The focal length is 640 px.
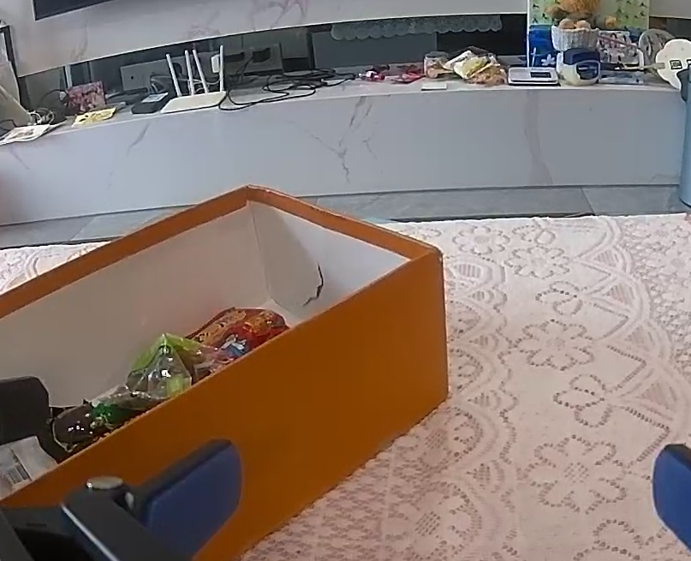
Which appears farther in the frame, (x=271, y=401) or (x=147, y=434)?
(x=271, y=401)

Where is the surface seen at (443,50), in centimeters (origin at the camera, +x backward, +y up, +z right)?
(-193.1, 73.3, 29.2)

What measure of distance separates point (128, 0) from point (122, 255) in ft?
5.947

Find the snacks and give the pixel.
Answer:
[177, 370]

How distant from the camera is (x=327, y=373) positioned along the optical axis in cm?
33.9

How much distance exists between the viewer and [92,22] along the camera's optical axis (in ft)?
6.476

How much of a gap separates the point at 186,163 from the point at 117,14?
0.616 meters

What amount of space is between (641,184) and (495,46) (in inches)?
24.90

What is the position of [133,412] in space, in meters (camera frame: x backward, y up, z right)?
(-0.397, -0.084, -0.140)

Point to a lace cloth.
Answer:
(597, 370)

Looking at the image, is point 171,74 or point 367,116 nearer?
point 367,116

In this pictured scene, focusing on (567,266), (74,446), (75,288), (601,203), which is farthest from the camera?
(601,203)

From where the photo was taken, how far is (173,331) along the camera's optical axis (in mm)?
507

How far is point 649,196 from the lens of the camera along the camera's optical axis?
5.446 ft

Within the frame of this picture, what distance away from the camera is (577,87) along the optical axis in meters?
1.624

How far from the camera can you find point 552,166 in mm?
1745

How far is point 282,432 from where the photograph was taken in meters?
0.328

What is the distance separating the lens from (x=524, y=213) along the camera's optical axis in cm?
165.0

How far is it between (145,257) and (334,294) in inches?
5.80
